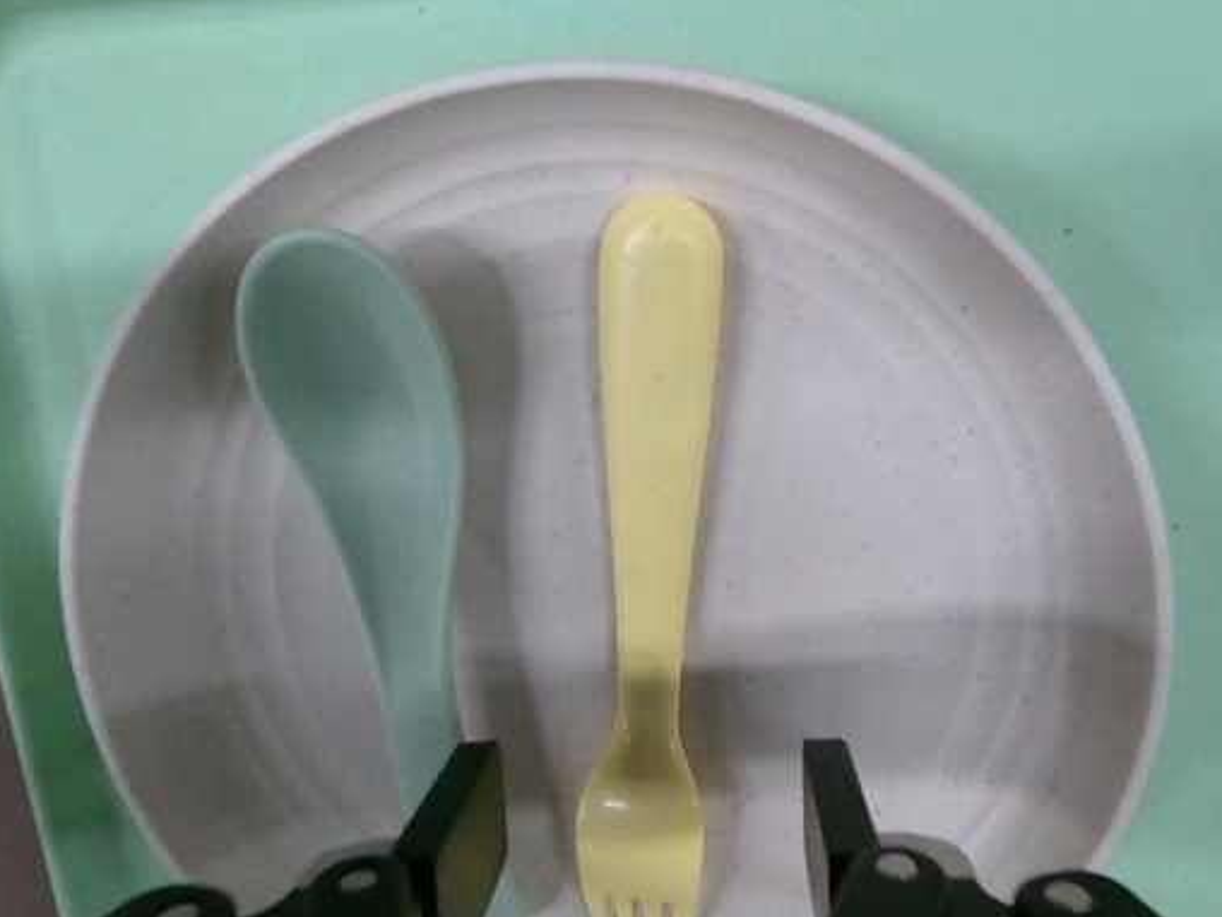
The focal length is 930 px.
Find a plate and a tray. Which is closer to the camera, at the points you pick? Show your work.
Plate: at (934, 578), depth ≈ 18.0 cm
Tray: at (1196, 73), depth ≈ 16.0 cm
Compare the depths: 16.0 < 18.0
Closer to the camera: tray
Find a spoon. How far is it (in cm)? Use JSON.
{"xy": [340, 345], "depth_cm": 15.9}
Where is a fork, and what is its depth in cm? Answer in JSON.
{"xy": [641, 831], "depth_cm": 18.3}
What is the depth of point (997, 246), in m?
0.143
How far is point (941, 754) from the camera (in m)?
0.188
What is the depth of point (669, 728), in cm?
18.3
